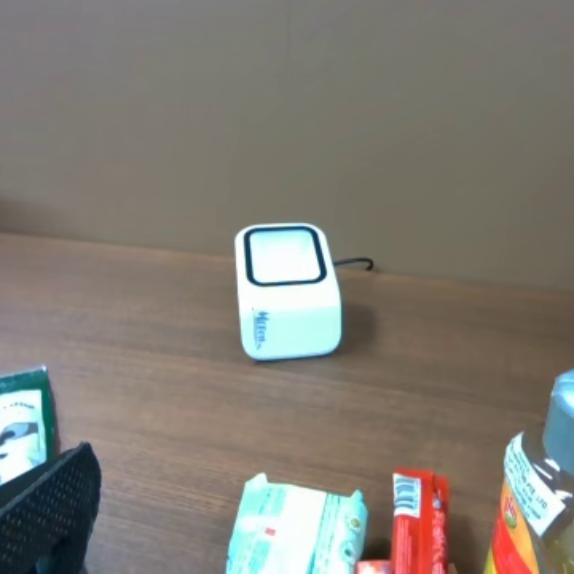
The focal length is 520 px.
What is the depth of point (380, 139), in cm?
57.8
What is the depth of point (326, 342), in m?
0.469
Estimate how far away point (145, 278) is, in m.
0.617
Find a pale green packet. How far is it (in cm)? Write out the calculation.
Pixel: (302, 525)
Edge pixels: (235, 521), (362, 545)
Size in pixels = √((362 - 235)² + (545 - 521)²) = 129 px
Real size ≈ 6.9 cm
Distance from the camera = focal length × real size / size in pixels = 520 × 6.9 / 129 = 27.8 cm
